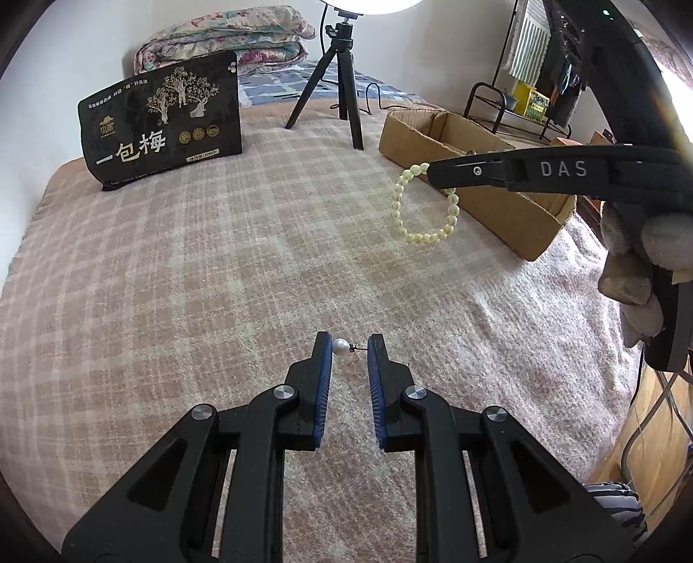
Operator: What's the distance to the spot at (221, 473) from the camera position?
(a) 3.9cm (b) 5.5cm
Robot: (b) 5.5cm
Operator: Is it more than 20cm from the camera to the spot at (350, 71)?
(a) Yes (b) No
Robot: (a) Yes
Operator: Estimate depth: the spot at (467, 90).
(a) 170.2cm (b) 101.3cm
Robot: (a) 170.2cm
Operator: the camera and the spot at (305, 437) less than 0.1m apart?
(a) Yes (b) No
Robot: (a) Yes
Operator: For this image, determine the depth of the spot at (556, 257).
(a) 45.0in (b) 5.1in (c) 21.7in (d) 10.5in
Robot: (d) 10.5in
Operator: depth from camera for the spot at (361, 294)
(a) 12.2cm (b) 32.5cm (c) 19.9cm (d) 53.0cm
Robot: (c) 19.9cm
